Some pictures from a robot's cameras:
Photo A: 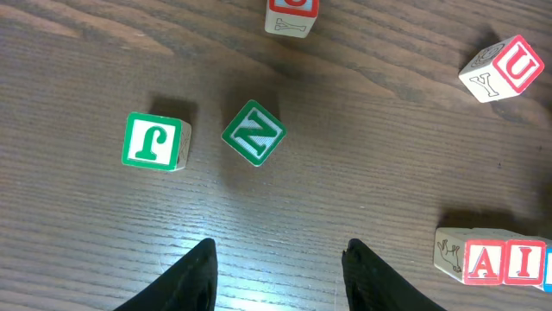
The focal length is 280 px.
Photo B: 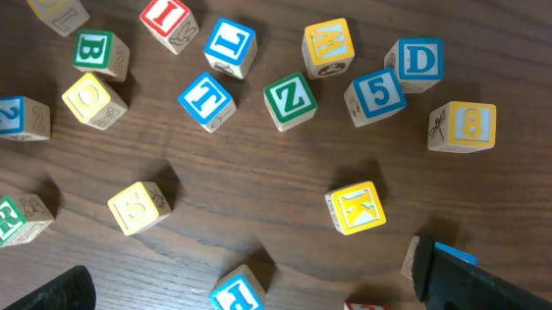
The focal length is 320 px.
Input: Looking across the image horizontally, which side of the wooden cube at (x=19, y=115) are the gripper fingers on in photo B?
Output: right
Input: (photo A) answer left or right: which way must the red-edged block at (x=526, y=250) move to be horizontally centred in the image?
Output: left
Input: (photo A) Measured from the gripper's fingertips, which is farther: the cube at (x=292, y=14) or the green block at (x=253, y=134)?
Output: cube
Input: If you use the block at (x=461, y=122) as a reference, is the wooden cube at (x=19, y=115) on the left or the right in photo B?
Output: left
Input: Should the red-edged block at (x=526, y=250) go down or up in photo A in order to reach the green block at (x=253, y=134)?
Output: up
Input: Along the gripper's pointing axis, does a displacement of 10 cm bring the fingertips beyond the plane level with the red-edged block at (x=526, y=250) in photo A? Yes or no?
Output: yes
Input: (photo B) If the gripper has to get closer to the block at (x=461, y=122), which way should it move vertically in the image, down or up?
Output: up
